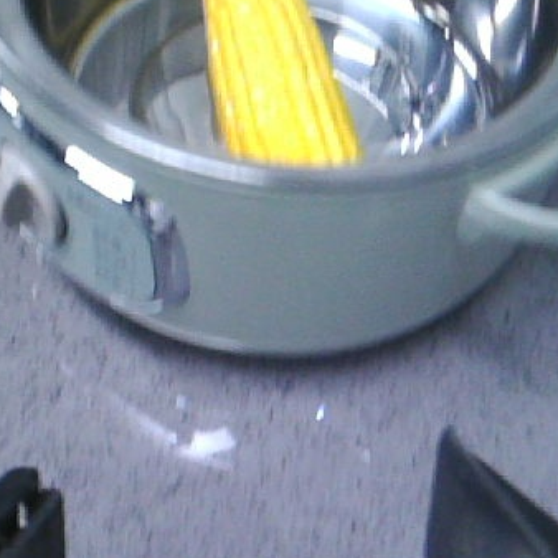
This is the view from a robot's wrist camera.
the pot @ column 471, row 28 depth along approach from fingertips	28.8 cm.
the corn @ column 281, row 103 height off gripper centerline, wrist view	Up: 3.2 cm.
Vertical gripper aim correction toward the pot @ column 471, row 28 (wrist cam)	Up.
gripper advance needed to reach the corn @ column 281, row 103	21.6 cm.
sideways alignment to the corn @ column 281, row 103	Right: 1.6 cm.
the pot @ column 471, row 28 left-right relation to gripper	Right.
